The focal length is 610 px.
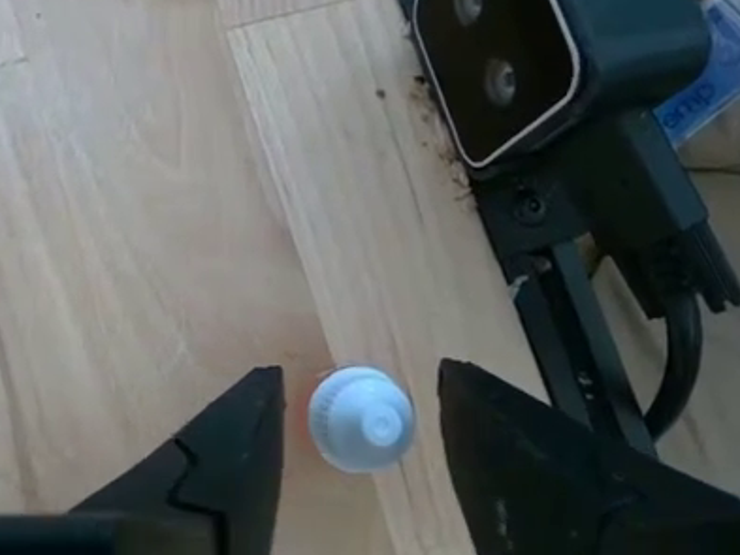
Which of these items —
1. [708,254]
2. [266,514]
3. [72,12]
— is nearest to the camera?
[266,514]

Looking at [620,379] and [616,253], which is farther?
[620,379]

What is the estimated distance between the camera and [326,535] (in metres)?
0.129

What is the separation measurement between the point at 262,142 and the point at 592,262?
8.4 centimetres

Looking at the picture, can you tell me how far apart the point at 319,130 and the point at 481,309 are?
0.056 m

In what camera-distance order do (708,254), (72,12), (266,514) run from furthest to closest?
1. (72,12)
2. (708,254)
3. (266,514)

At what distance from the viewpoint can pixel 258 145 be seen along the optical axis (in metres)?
0.141

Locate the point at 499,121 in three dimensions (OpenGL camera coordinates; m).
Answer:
(0.025, 0.031, -0.124)

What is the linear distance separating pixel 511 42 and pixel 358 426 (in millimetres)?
75

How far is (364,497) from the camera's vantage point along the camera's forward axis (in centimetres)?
13.2

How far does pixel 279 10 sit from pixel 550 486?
0.125 m

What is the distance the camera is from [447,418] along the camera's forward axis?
10.3 centimetres

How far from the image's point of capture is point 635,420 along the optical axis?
0.148 metres

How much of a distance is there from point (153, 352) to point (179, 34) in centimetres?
7.6

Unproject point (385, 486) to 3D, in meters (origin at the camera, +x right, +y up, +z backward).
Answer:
(0.003, -0.045, -0.133)

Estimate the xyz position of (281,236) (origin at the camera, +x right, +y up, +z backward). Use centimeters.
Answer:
(-2.0, 0.9, -13.8)

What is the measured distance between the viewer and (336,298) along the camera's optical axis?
13.8 centimetres

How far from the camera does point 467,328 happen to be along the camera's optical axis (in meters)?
0.143

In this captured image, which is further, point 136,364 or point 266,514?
point 136,364

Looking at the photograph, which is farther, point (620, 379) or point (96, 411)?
point (620, 379)

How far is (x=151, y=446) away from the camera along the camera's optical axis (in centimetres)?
12.5

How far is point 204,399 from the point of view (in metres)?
0.128

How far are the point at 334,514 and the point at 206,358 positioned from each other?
0.043 m
